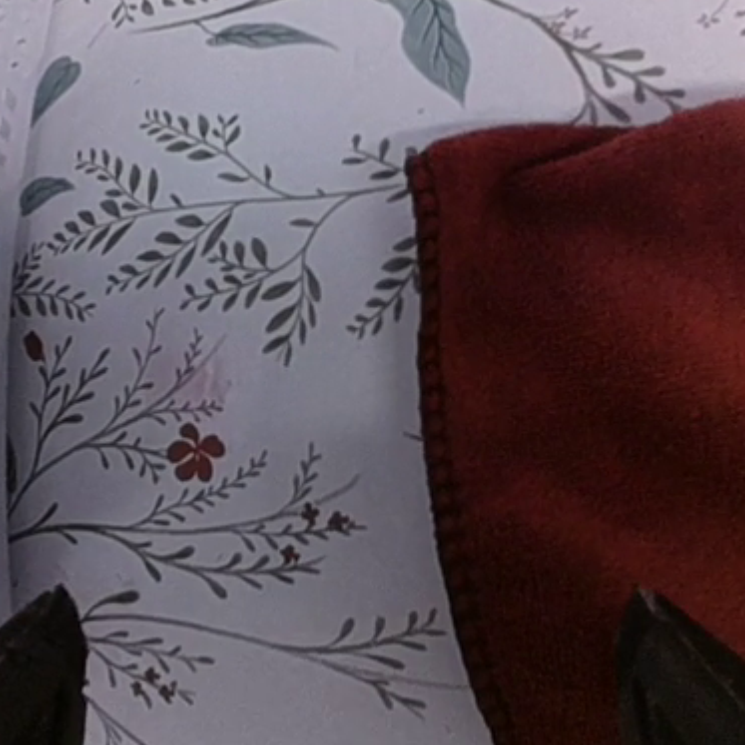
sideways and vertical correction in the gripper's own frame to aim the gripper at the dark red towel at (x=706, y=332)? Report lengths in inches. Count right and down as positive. [2.5, -1.3]
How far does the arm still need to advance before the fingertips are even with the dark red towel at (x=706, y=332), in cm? 3.4
